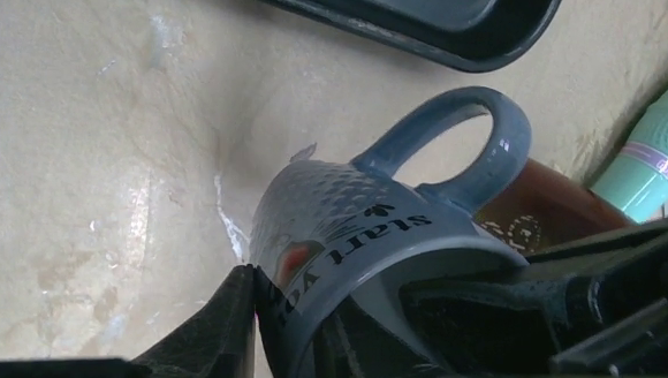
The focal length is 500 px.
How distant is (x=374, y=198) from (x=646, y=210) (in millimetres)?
230

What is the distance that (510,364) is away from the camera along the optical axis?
11.7cm

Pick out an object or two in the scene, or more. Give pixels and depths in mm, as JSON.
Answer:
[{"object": "grey-blue mug", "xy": [347, 219], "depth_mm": 122}]

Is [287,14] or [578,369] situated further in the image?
[287,14]

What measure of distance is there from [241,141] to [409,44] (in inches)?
3.15

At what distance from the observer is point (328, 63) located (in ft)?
0.72

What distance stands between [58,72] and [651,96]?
318 mm

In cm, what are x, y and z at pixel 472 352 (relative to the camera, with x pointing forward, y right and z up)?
(12.9, 3.5, -4.2)

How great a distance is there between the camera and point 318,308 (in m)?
0.10

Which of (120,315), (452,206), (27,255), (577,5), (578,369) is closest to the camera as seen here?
(578,369)

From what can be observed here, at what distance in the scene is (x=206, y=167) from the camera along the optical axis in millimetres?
214

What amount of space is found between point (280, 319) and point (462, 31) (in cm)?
17.7

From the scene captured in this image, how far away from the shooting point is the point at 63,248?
0.20 m

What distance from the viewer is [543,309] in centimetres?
10.5

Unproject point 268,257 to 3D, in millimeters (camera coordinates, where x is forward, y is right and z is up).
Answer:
(131, -18, -18)

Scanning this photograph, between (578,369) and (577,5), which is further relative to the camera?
(577,5)

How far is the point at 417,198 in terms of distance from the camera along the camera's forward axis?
0.13 meters

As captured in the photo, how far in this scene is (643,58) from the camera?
29.9 cm
